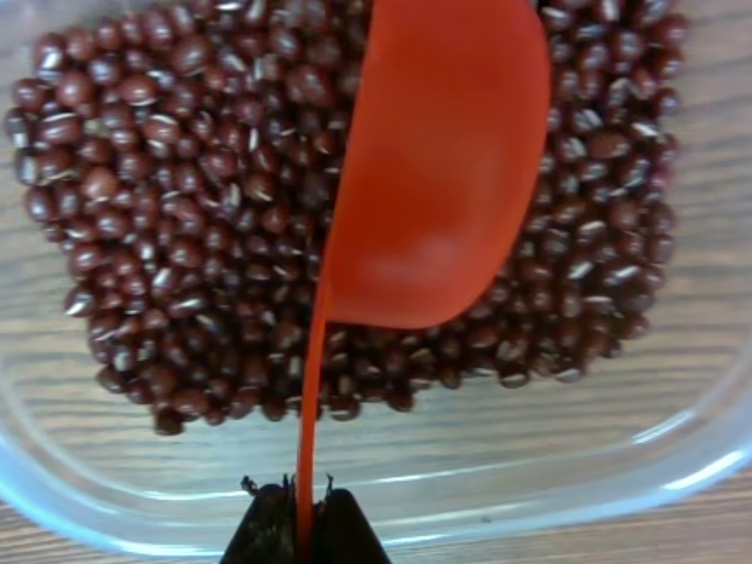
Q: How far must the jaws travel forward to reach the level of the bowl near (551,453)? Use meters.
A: Something like 0.087 meters.
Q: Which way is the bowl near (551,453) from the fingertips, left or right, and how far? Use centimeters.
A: Estimate: 8.1 centimeters right.
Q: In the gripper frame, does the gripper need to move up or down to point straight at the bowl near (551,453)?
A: You'd move down.
